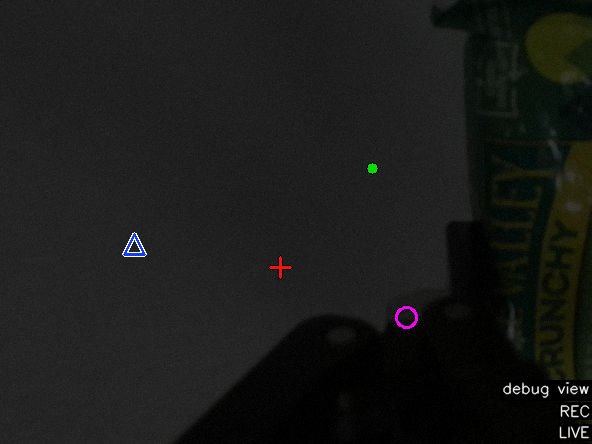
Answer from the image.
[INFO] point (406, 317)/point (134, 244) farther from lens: Point (134, 244)
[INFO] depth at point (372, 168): 0.261 metres
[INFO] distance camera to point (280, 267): 0.272 metres
